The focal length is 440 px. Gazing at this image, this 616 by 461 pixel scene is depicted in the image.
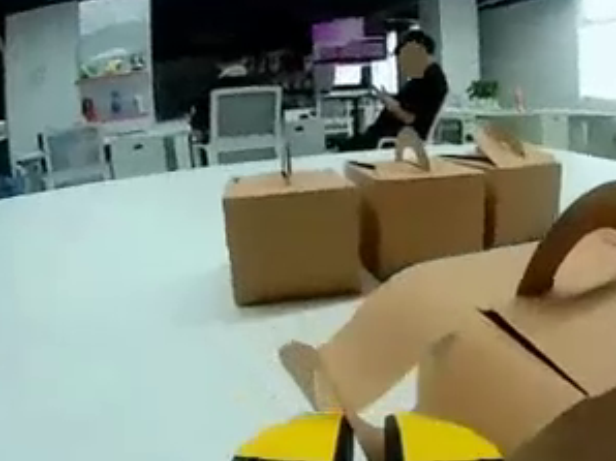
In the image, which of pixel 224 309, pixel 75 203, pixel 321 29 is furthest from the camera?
pixel 321 29

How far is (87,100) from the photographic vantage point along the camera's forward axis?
3.451 m

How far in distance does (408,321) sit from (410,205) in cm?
20.8

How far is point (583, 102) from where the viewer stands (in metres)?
4.414

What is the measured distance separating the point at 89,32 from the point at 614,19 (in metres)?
5.629

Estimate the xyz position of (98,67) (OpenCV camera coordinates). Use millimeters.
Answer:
(-1958, -1455, 3470)

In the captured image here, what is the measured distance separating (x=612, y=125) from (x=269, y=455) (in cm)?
505.4

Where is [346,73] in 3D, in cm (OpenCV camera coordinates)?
(27.9, -120.7, 320.3)

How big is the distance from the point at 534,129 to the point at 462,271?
13.844 feet

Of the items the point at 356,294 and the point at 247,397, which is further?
the point at 356,294

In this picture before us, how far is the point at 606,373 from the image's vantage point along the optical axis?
0.087 meters

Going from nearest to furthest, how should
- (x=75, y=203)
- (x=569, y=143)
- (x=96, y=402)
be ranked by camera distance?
(x=96, y=402), (x=75, y=203), (x=569, y=143)

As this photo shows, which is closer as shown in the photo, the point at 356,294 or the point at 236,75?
the point at 356,294

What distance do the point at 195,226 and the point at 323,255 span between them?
280 mm

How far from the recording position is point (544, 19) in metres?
4.729

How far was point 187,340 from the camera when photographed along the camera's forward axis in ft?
0.924

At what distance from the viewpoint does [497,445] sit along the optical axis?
3.62 inches

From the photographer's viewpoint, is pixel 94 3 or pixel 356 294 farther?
pixel 94 3

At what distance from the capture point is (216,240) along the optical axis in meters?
0.489

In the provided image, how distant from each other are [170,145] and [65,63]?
248.7cm

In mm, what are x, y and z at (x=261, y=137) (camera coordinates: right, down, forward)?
(-291, -566, 2634)

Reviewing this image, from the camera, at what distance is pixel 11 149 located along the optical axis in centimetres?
427.3

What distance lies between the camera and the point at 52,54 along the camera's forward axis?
4.172 meters
